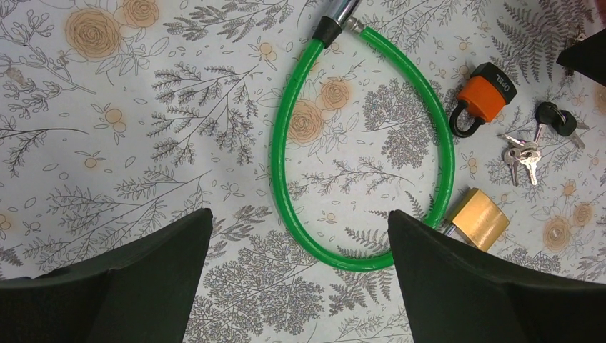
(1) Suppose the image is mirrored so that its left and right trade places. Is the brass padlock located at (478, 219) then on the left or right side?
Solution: left
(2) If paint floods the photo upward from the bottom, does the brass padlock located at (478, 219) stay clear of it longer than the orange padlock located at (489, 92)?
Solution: no
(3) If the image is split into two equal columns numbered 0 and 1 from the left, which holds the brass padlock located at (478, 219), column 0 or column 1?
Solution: column 1
